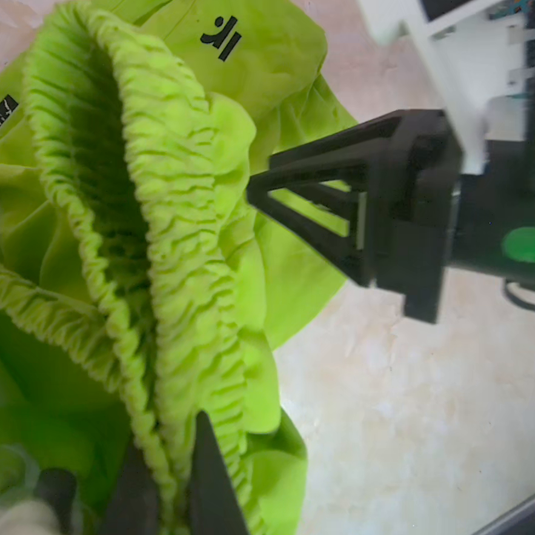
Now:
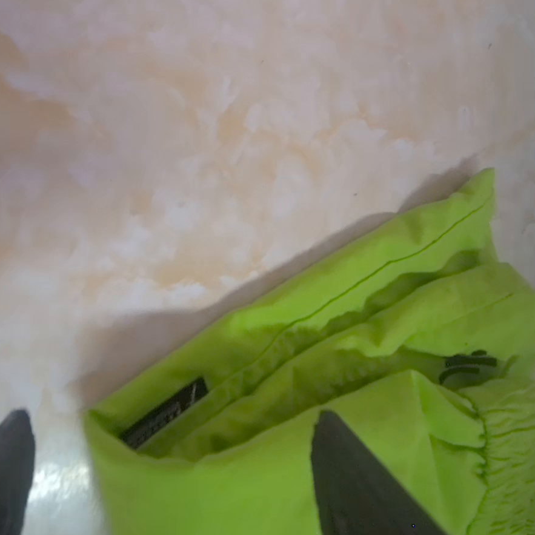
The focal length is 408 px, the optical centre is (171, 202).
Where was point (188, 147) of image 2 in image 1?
hidden
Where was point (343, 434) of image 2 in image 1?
on the gripper
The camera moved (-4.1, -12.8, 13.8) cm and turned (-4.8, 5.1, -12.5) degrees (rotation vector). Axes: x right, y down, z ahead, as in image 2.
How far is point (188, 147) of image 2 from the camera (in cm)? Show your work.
Match in image 1: hidden, so can't triangulate
Depth by eye ≈ 16.7 cm
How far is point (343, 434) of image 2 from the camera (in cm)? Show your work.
Match in image 1: it moves with the camera, so can't triangulate
Depth by eye ≈ 8.2 cm
